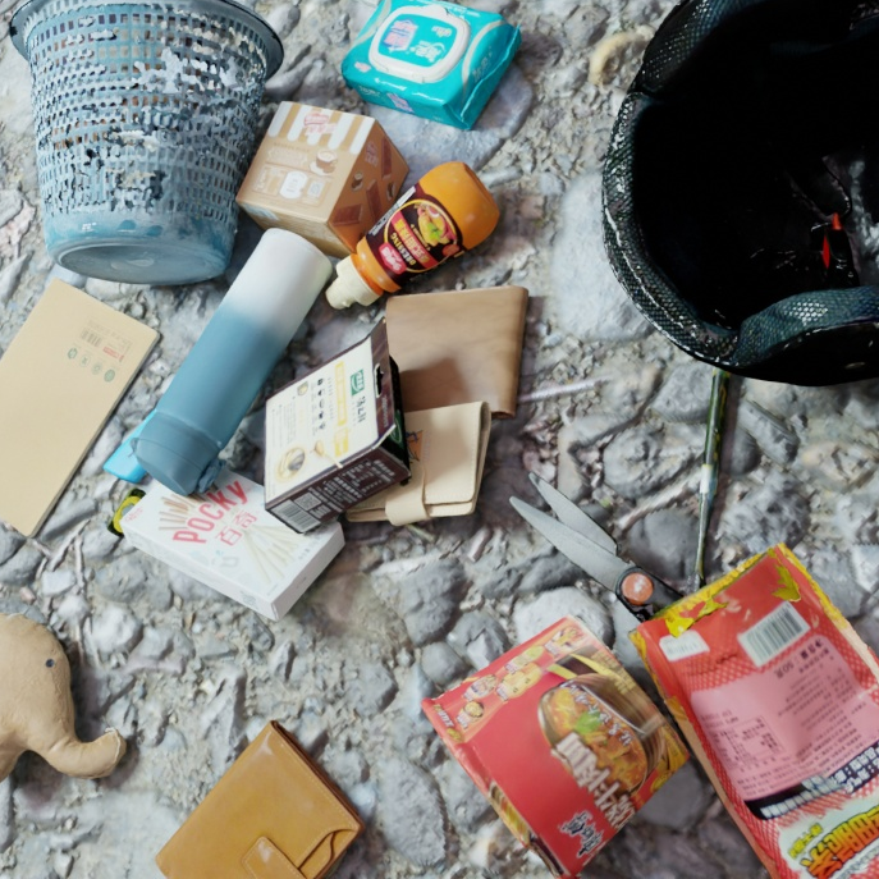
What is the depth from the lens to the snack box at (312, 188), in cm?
95.1
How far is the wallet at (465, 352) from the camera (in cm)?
88.4
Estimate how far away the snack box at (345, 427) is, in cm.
85.2
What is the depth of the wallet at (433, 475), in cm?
84.6
